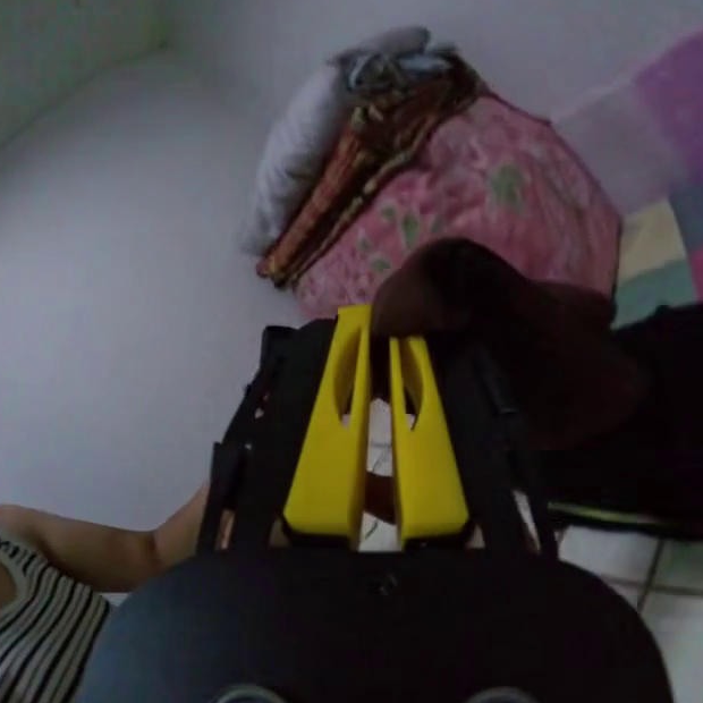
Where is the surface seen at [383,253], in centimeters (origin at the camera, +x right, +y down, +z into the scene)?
(12.8, -40.4, 126.8)

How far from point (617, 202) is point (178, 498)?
290.2 cm

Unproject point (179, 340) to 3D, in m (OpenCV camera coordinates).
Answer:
(-1.043, -0.066, 1.790)

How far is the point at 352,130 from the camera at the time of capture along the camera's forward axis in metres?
0.95

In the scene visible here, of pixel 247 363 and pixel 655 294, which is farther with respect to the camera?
pixel 247 363

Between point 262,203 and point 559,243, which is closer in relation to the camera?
point 559,243

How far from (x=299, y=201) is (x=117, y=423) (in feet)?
5.13

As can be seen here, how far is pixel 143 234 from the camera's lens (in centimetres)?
178.3

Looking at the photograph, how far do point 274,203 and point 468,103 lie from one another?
1.08 metres

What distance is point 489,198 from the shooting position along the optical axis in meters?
0.97

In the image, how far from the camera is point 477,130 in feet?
3.40

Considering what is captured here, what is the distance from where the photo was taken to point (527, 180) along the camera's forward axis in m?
0.98

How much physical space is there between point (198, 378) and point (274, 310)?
0.65m

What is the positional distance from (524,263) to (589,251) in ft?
1.38

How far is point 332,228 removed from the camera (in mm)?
1405

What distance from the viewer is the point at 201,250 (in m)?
1.95

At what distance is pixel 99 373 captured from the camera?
153.2 cm

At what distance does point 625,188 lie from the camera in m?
1.10

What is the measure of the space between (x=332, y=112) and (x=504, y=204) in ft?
2.36

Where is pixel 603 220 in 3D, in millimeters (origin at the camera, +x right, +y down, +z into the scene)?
(1197, -642, 1147)

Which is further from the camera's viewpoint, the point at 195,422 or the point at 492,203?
the point at 195,422
